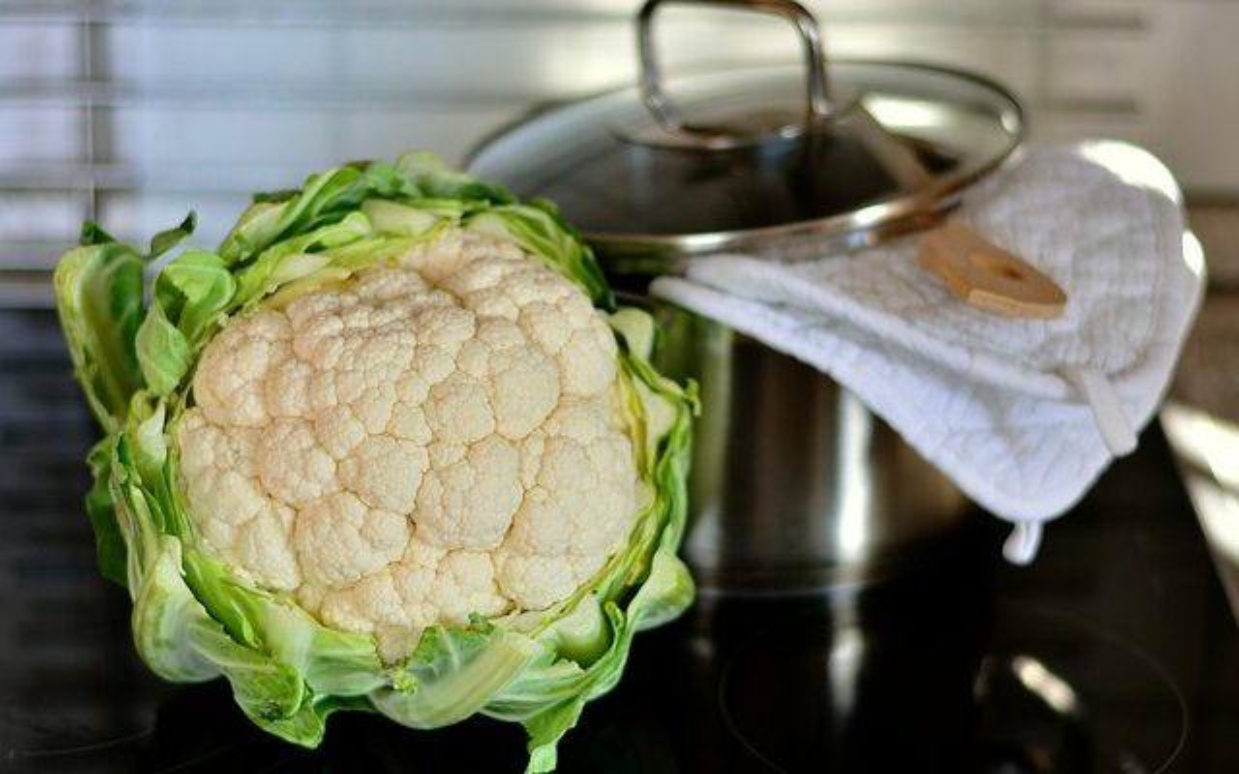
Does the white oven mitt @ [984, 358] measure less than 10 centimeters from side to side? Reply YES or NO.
NO

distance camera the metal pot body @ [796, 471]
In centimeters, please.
112.2 centimeters

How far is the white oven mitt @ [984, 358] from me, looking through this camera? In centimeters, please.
106.8 centimeters

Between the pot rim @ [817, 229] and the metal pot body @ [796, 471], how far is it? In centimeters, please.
9.3 centimeters

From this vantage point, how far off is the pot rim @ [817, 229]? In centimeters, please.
111.1 centimeters

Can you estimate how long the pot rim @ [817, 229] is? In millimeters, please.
212 millimeters

